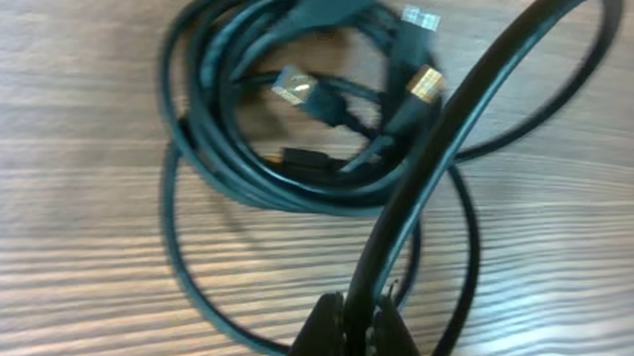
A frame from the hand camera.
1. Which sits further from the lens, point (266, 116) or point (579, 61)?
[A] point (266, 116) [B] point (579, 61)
B
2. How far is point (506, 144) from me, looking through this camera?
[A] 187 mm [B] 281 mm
B
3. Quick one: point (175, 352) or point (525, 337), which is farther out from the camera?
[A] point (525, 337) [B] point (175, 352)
A
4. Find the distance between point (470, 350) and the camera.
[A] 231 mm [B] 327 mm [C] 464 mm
B
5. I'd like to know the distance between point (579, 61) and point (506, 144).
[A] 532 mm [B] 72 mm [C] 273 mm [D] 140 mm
B
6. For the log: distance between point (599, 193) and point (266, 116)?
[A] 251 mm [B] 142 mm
A
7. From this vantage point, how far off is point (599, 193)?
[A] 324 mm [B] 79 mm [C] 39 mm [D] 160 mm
A
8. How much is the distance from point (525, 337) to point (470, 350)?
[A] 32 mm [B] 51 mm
B
